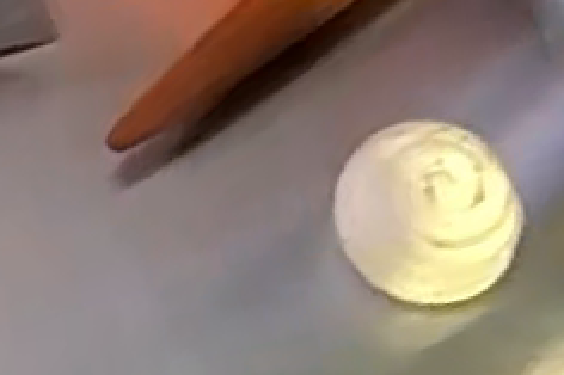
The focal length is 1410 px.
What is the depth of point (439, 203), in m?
0.473
